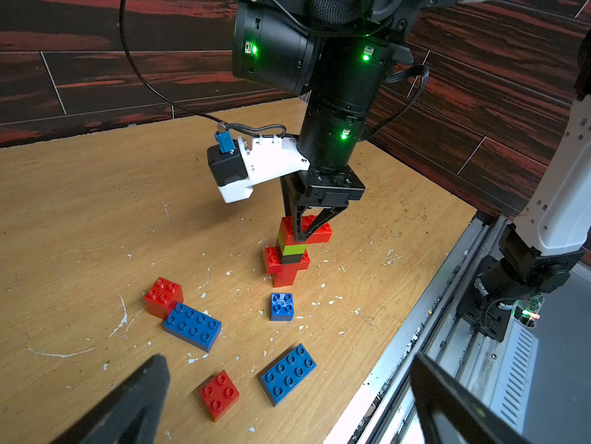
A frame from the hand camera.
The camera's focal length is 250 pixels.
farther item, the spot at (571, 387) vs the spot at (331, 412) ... the spot at (571, 387)
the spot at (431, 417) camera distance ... 83 mm
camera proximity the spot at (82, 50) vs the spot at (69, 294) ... the spot at (69, 294)
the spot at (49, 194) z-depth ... 395 mm
